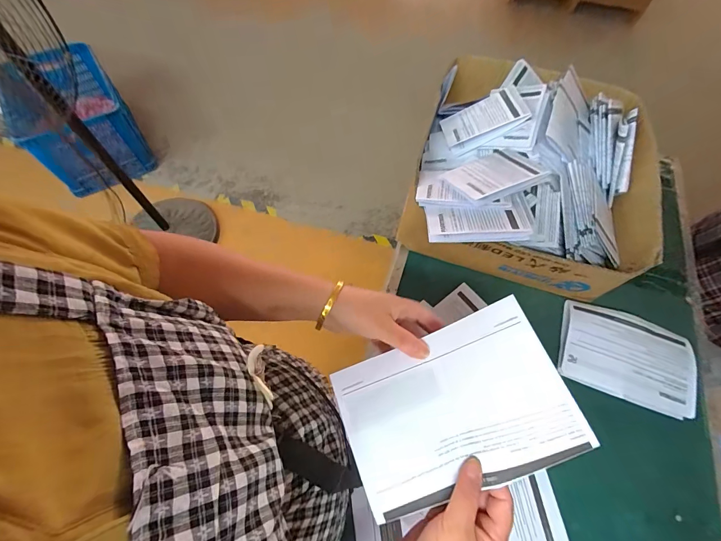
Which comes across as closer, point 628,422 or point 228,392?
point 228,392

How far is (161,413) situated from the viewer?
0.17 metres

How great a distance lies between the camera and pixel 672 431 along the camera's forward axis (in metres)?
0.54

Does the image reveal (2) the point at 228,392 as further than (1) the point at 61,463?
Yes

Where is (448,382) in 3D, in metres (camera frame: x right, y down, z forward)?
(0.090, 0.114, 0.336)

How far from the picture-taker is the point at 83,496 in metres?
0.14

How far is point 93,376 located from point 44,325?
3.4 centimetres

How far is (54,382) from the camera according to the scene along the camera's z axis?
5.93 inches

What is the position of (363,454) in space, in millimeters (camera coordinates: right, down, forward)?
(3, 179, 322)

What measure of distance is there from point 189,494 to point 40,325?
11.0cm

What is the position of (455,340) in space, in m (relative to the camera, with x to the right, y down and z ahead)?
(0.097, 0.072, 0.337)

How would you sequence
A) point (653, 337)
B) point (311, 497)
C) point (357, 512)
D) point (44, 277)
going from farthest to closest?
point (653, 337) > point (357, 512) > point (311, 497) > point (44, 277)

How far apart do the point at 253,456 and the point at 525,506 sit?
483 mm

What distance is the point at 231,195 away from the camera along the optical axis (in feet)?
5.37

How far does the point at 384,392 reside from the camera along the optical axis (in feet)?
1.11

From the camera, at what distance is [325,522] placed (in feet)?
1.01

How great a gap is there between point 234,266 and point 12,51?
85.9 centimetres

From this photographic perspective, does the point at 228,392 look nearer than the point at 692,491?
Yes

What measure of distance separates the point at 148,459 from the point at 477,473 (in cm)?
27.1

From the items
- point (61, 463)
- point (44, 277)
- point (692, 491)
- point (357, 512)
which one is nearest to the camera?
point (61, 463)

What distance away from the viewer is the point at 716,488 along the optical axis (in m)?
0.51

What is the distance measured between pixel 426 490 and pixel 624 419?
1.481ft

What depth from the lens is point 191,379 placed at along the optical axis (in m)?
0.20
